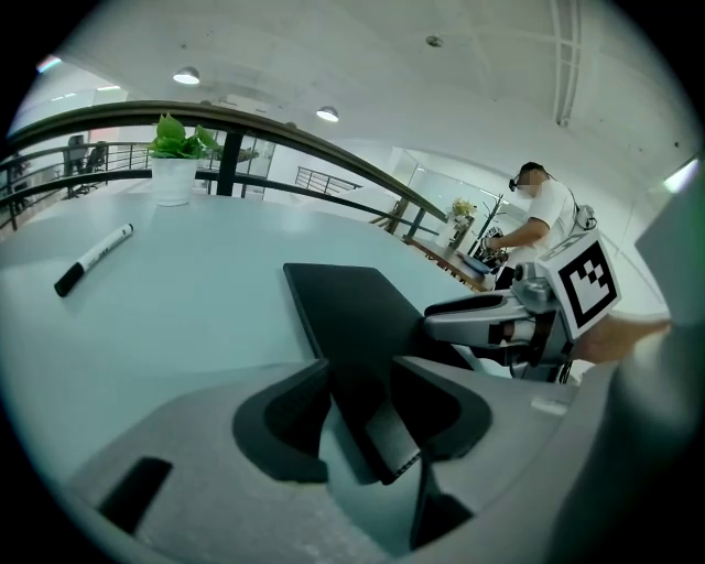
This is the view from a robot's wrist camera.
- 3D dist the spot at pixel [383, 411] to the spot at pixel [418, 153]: 5.1 meters.
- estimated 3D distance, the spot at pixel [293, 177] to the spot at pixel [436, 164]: 5.5 meters.
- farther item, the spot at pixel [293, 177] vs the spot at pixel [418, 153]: The spot at pixel [293, 177].
